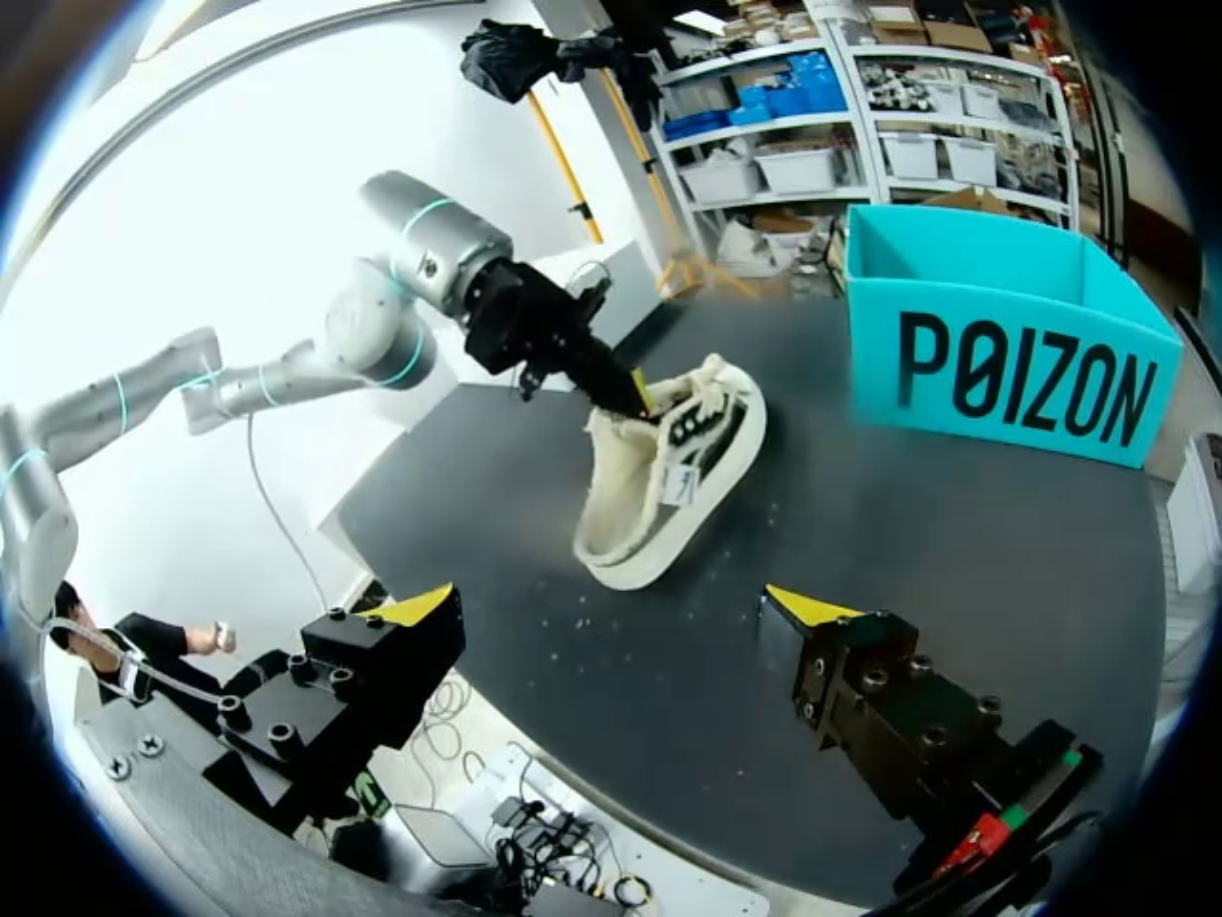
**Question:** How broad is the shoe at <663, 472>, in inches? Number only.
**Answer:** 5.4

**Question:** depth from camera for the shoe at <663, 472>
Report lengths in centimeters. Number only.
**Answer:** 31.4

